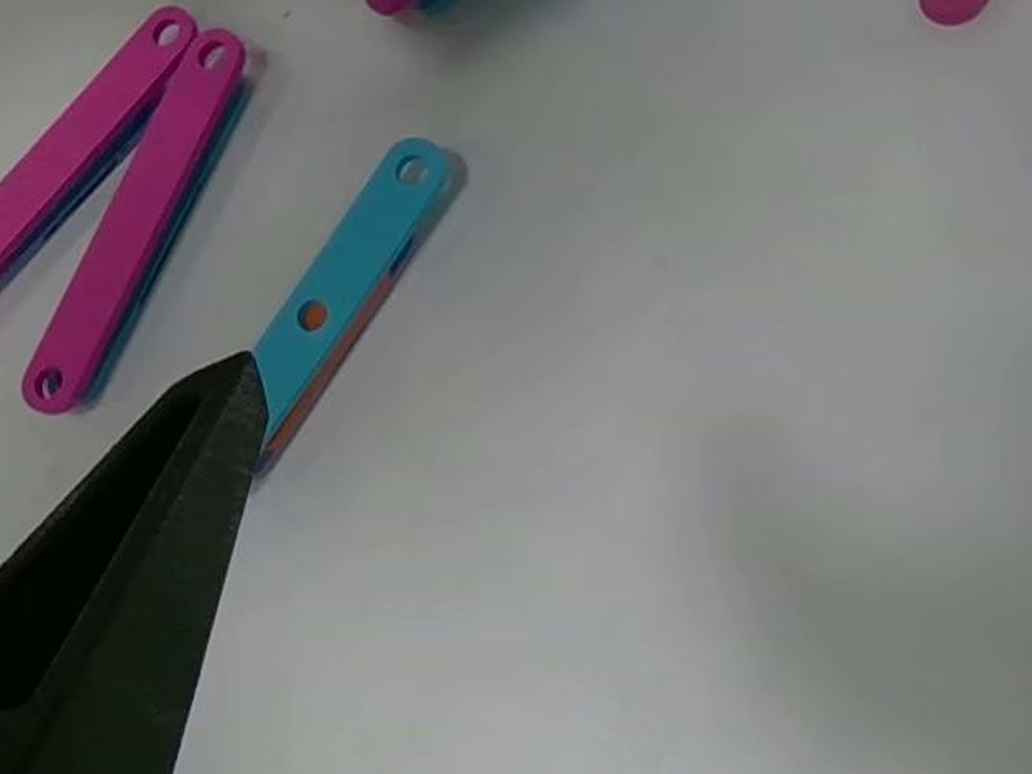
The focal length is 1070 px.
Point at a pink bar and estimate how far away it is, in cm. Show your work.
Position in the image: (201, 89)
Edge pixels: (43, 411), (229, 33)
Size in the image = √((229 - 43)² + (411 - 33)²) = 421 px
Actual size ≈ 12.8 cm
Depth = focal length × actual size / size in the image = 1070 × 12.8 / 421 = 32.5 cm
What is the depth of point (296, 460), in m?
0.303
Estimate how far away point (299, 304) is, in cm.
30.2
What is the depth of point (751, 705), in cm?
26.1
